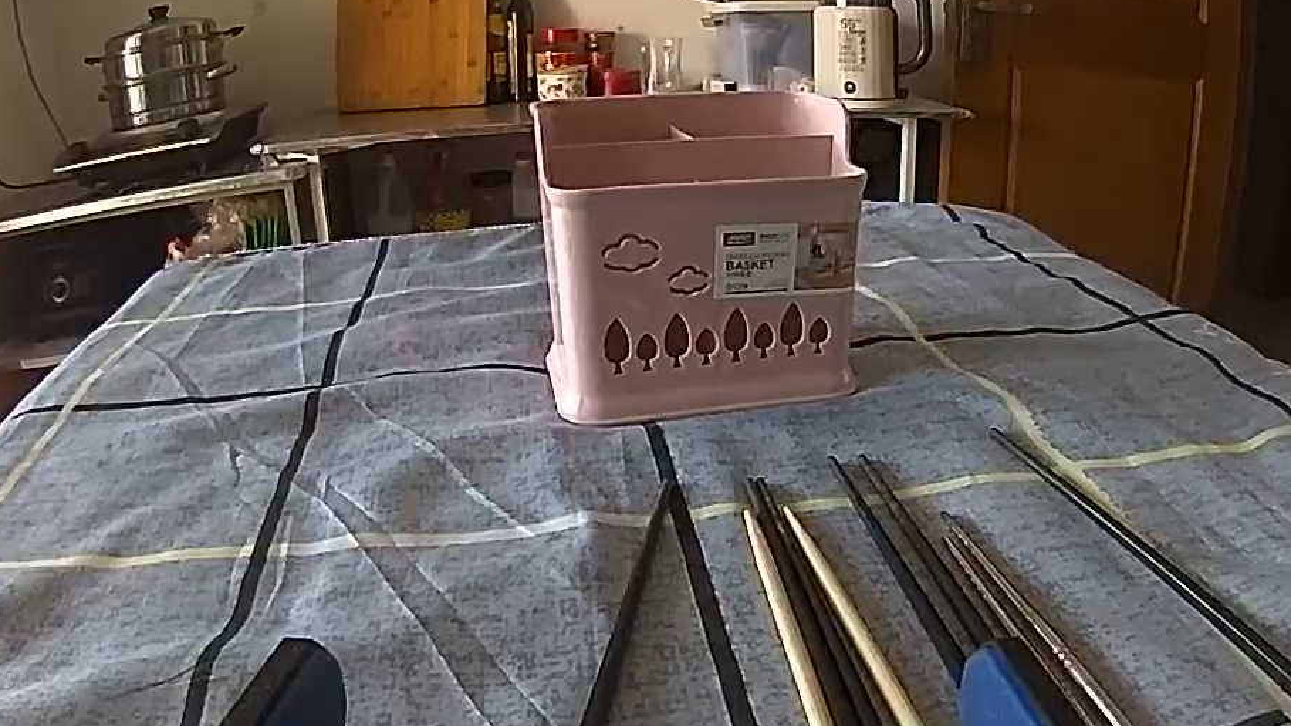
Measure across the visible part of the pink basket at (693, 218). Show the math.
Actual size: about 14.2 cm
Edges: (548, 264), (856, 246)
Size in pixels = sqrt((856 - 548)^2 + (264 - 246)^2) = 309 px
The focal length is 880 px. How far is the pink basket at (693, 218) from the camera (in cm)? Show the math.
Depth = focal length * actual size / size in pixels = 880 * 14.2 / 309 = 40.4 cm
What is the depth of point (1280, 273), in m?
2.716
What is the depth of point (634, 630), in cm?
27.0
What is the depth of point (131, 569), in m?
0.292
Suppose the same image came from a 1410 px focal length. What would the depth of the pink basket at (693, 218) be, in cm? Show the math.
Depth = focal length * actual size / size in pixels = 1410 * 14.2 / 309 = 64.8 cm
